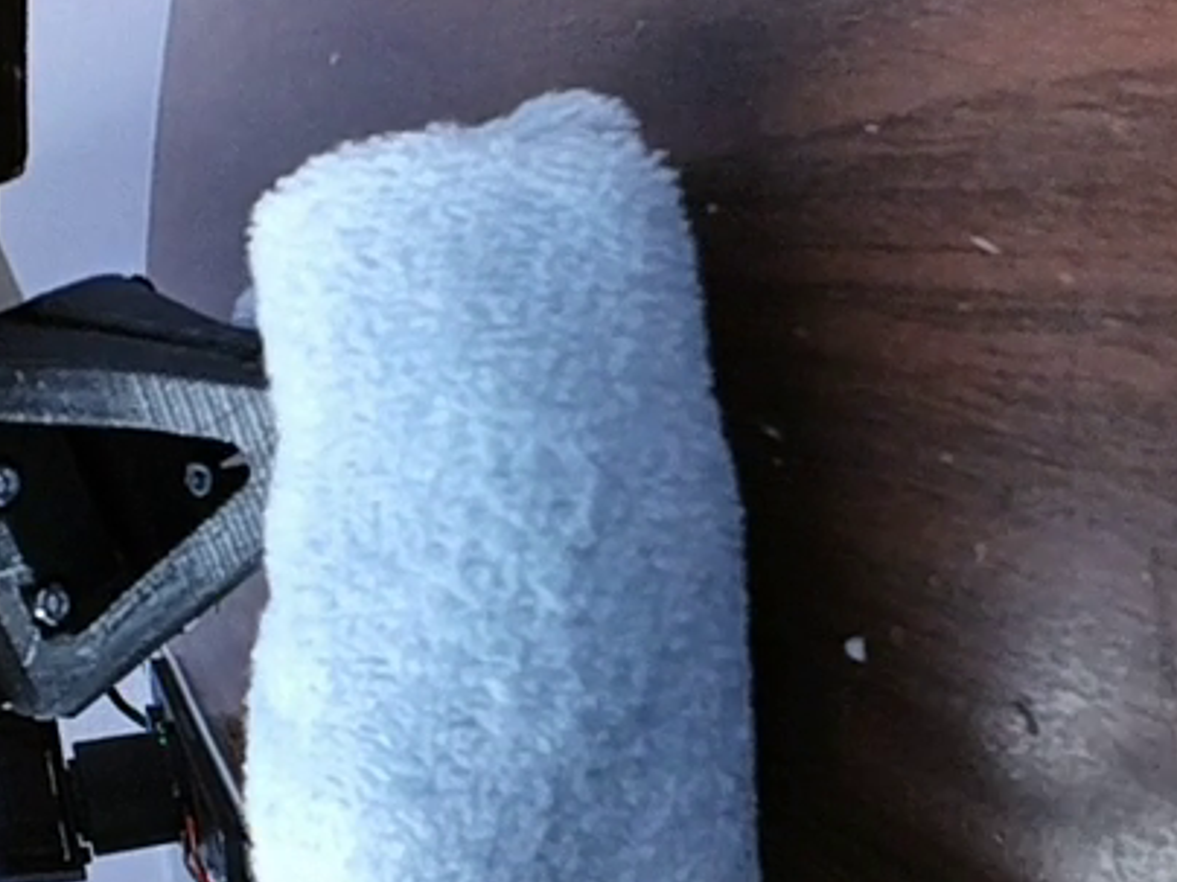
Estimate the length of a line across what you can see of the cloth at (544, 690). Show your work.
Real span ≈ 5.5 cm
Edge pixels: (250, 712), (747, 675)
Span in pixels = √((747 - 250)² + (712 - 675)²) = 498 px
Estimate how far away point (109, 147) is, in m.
0.528
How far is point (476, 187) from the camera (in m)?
0.093
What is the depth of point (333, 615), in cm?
9.4
